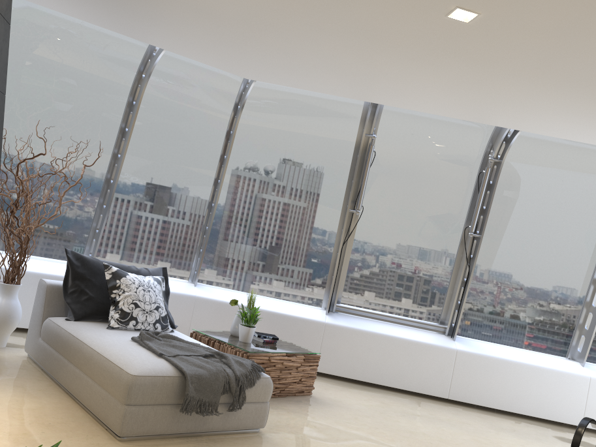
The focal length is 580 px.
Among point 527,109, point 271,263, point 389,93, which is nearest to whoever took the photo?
point 527,109

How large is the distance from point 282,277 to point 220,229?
966mm

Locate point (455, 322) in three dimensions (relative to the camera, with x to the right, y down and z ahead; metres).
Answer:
(1.87, 1.17, 6.83)

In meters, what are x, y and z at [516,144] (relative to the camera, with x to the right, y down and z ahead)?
(2.45, -0.88, 6.47)

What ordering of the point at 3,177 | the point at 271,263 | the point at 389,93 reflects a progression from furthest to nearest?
the point at 271,263 > the point at 3,177 > the point at 389,93

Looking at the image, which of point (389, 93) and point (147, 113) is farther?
point (147, 113)

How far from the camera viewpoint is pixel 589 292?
22.5 feet

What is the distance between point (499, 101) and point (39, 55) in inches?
172

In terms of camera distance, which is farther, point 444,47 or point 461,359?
point 461,359

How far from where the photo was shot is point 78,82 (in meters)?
5.98

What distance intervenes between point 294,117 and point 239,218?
139cm

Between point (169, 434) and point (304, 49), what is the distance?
2948 mm

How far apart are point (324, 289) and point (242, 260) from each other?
3.56 ft

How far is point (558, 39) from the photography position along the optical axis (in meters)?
3.44

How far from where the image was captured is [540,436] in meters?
5.88

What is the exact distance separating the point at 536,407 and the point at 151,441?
15.5 ft

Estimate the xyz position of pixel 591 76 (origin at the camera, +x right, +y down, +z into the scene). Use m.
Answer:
(1.97, -0.99, 3.88)

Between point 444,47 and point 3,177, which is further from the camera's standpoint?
point 3,177

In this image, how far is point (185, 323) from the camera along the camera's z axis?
673cm

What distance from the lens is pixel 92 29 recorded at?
568 cm

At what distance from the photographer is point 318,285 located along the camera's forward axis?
282 inches

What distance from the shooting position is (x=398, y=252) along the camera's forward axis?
275 inches

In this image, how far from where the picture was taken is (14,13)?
5433 millimetres
